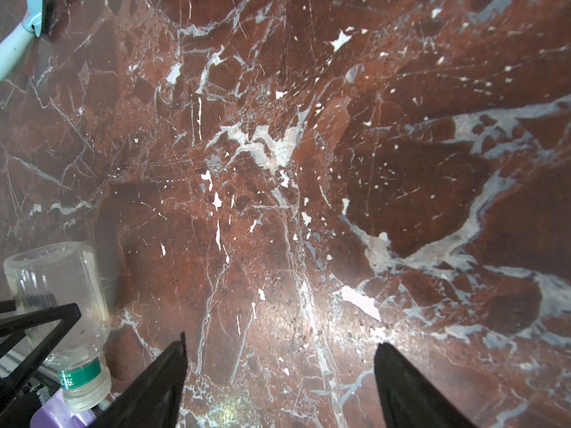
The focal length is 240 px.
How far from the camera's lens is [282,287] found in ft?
0.590

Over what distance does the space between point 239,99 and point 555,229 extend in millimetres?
202

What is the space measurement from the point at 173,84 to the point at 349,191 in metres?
0.191

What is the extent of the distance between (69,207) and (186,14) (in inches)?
11.00

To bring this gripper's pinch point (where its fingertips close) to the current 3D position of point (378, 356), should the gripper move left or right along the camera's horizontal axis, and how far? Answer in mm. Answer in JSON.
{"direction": "right", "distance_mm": 39}

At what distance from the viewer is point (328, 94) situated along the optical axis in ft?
0.530

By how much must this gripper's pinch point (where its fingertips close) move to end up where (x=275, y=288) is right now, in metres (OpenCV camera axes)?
(-0.004, 0.002, 0.089)

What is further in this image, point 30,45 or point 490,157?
point 30,45

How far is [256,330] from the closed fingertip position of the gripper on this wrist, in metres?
0.105

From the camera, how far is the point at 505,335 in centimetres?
12.5

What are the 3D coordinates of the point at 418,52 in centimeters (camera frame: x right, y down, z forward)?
(7.5, -8.5, 13.9)

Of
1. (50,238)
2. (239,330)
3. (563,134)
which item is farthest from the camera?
(50,238)

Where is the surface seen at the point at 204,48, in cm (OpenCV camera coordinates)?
(-7.0, -13.4, 20.7)

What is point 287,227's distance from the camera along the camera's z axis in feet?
0.582

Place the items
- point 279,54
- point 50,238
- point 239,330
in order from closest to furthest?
point 279,54 → point 239,330 → point 50,238

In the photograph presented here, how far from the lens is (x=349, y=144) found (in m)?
0.157

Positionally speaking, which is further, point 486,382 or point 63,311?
point 63,311

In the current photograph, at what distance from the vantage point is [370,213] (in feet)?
0.498

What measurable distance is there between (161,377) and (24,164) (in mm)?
513

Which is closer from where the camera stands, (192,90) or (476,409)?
(476,409)

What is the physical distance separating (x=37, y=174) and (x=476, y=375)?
0.555 meters

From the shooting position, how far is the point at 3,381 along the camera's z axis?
17.7 centimetres

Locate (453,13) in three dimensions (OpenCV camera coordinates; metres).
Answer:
(0.089, -0.100, 0.132)

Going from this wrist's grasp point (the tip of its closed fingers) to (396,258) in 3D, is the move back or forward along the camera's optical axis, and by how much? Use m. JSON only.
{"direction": "forward", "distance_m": 0.052}

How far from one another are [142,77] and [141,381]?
0.270 meters

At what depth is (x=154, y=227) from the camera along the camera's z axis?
24.3cm

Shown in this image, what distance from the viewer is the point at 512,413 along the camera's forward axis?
12.4cm
